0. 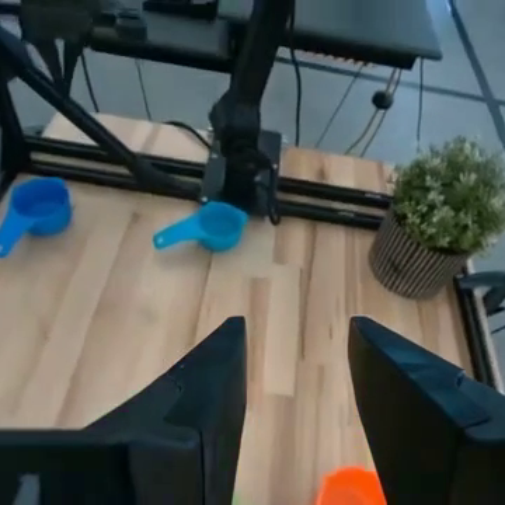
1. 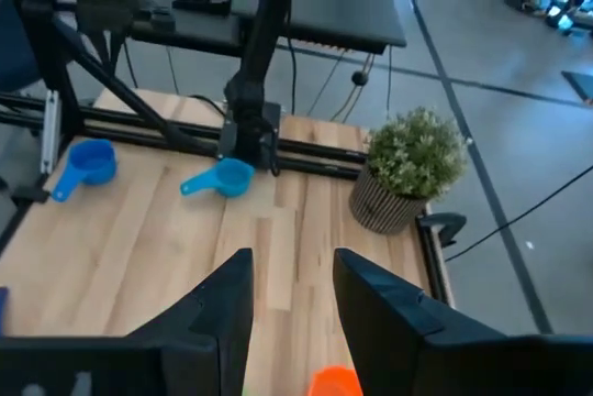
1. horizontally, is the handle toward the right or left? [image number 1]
left
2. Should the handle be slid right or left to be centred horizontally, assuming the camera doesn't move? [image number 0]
right
